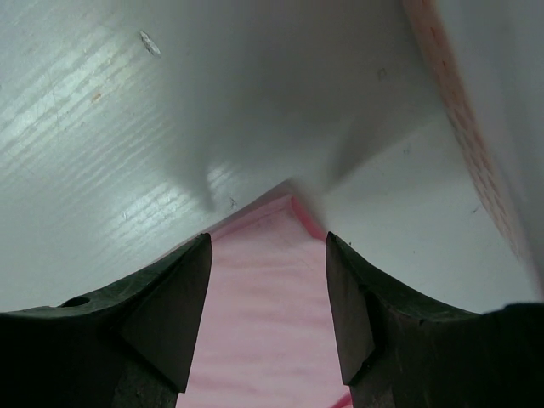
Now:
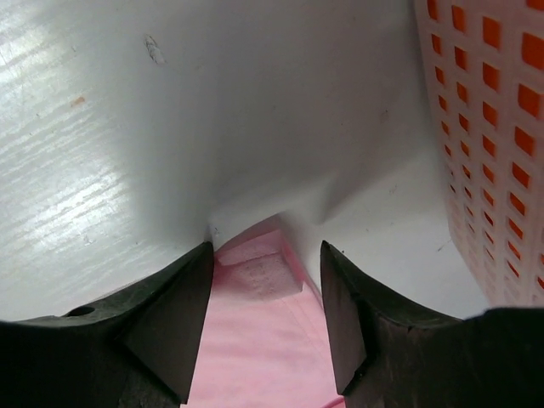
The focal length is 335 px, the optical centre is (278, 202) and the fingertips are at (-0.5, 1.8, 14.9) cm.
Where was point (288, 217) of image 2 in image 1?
[298, 183]
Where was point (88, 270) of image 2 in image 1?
[128, 243]
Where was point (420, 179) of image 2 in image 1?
[434, 139]
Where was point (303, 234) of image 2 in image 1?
[315, 198]
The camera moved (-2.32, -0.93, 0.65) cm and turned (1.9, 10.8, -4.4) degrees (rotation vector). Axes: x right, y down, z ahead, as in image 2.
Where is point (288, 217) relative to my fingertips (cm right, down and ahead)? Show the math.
In image 1: (298, 183)
Lens distortion: small
With the camera's turn undone = (298, 183) rotated by (-1.9, -10.8, 4.4) degrees = (236, 193)
Shift in x = 236 - 288 = -52 px
Pixels from centre = 236 - 278 = -42 px
Depth = (focal length · move right - pixels from centre · move ahead) / shift = (335 · (-2.32) - (-42) · 0.65) / (-52) = (-777.2 - (-27.3)) / (-52) = -749.9 / (-52) = 14.4 cm
Right of the camera = (x - centre x) · depth / focal length = (288 - 278) · 14.4 / 335 = 0.4 cm
Down from the camera = (y - centre y) · depth / focal length = (217 - 202) · 14.4 / 335 = 0.6 cm
Offset = (right, down, depth) - fingertips = (0.4, 0.6, 14.4) - (-0.5, 1.8, 14.9) = (0.9, -1.2, -0.5) cm
If I closed now, would that point be between the fingertips? maybe
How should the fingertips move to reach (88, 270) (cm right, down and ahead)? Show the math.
In image 1: (128, 243)
Lens distortion: small
With the camera's turn undone = (128, 243) rotated by (-1.9, -10.8, 4.4) degrees = (40, 244)
Shift in x = 40 - 88 = -48 px
Pixels from centre = 40 - 278 = -238 px
Depth = (focal length · move right - pixels from centre · move ahead) / shift = (335 · (-2.32) - (-238) · 0.65) / (-48) = (-777.2 - (-154.7)) / (-48) = -622.5 / (-48) = 13.0 cm
Right of the camera = (x - centre x) · depth / focal length = (88 - 278) · 13.0 / 335 = -7.4 cm
Down from the camera = (y - centre y) · depth / focal length = (270 - 202) · 13.0 / 335 = 2.6 cm
Offset = (right, down, depth) - fingertips = (-7.4, 2.6, 13.0) - (-0.5, 1.8, 14.9) = (-6.9, 0.8, -1.9) cm
If I closed now, would that point be between the fingertips? no
